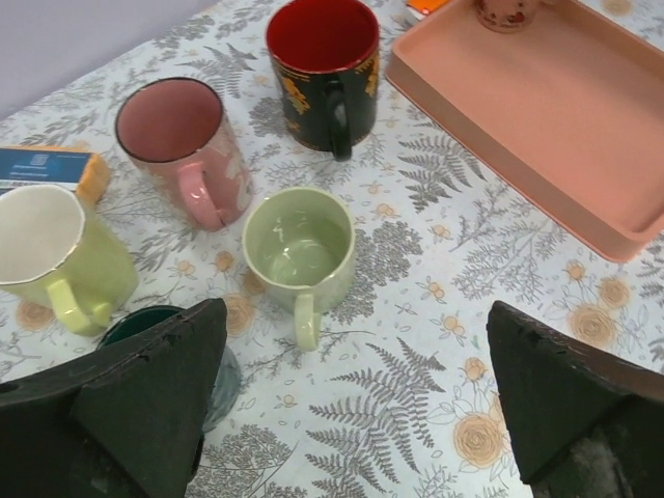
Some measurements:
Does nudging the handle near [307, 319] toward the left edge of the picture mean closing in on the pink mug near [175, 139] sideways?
yes
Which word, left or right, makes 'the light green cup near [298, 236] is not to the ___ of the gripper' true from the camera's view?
right
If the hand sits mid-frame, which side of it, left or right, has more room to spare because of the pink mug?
right
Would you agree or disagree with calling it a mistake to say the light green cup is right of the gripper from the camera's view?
agree
